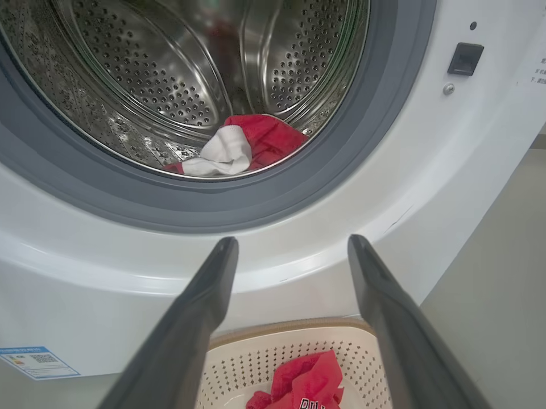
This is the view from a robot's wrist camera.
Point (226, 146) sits thirty-four centimetres from the camera.
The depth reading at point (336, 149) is twenty-four centimetres.
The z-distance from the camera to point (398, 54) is nineteen centimetres.
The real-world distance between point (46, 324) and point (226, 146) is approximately twenty-nine centimetres.
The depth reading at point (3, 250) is twenty-five centimetres.
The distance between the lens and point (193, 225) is twenty-eight centimetres.
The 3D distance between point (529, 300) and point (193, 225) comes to seventy-two centimetres.
